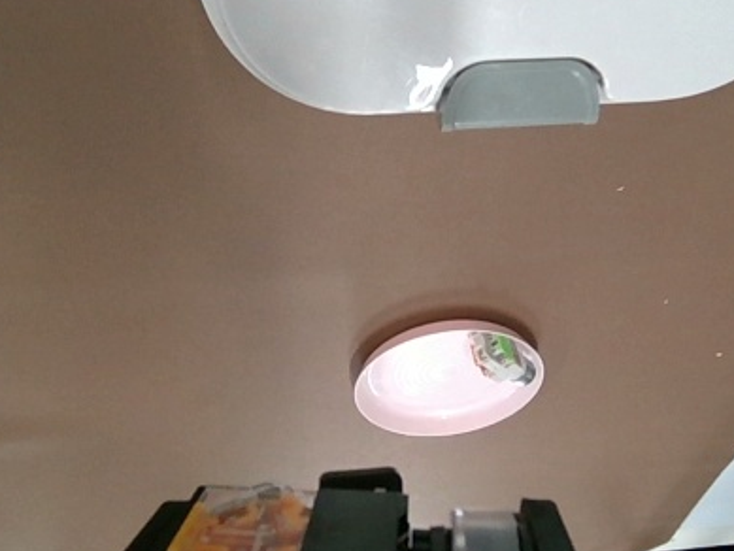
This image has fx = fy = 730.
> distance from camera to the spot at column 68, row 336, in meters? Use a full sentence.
From where the picture was taken, the spot at column 68, row 336 is about 0.629 m away.
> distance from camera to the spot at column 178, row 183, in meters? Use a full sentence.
From where the picture was taken, the spot at column 178, row 183 is about 0.510 m away.
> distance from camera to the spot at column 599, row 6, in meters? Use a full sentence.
From where the picture was taken, the spot at column 599, row 6 is about 0.263 m away.
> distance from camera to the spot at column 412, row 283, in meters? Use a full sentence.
From where the picture was taken, the spot at column 412, row 283 is about 0.613 m away.
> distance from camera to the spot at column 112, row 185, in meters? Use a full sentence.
From where the picture was taken, the spot at column 112, row 185 is about 0.507 m away.
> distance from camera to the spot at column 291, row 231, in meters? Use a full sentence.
From where the picture was taken, the spot at column 291, row 231 is about 0.552 m away.
